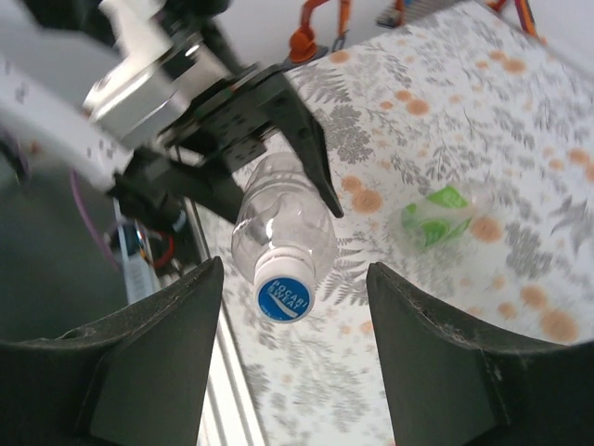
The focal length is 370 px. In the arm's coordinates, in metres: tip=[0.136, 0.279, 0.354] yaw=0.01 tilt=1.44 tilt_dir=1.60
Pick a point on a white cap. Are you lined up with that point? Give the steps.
White cap: pixel (285, 274)
Where the gripper would land if it went straight down: (303, 291)
Offset right in the image ≈ -0.007 m
Offset up in the image ≈ 0.006 m
Image right, in the arm's axes = (cos(yaw), sin(yaw)) = (cos(0.01), sin(0.01)) = (1.000, 0.010)
Image up, in the arm's axes = (-sin(yaw), cos(yaw)) = (-0.010, 1.000)
Move = offset right · image right + offset up · image up = -0.007 · (1.000, 0.010) + 0.006 · (-0.010, 1.000) = (-0.007, 0.006) m
New position = tip + move = (0.136, 0.279) + (-0.007, 0.006) = (0.129, 0.285) m
Length of the move = √((-0.007)² + 0.006²) = 0.009 m
Lined up (within 0.02 m)? 0.009 < 0.02, so yes
